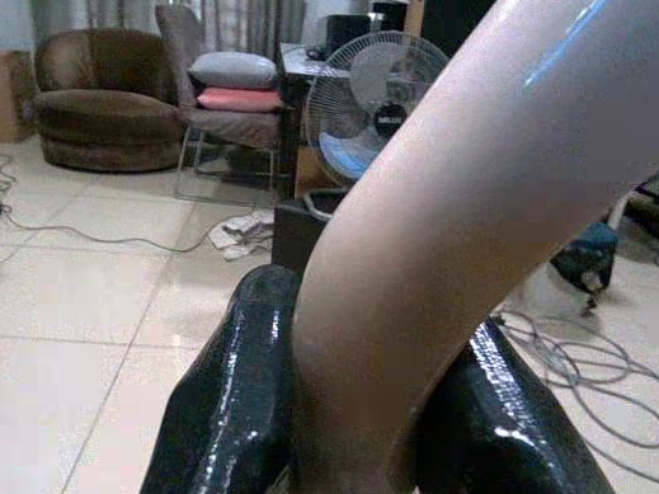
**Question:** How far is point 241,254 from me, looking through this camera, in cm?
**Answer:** 178.3 centimetres

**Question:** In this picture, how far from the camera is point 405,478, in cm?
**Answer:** 7.4 centimetres

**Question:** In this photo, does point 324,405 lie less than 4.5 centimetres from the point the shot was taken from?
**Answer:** No

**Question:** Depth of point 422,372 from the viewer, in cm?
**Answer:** 6.3 centimetres

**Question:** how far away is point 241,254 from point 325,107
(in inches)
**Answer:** 26.1 inches

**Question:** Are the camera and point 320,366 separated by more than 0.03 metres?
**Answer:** Yes

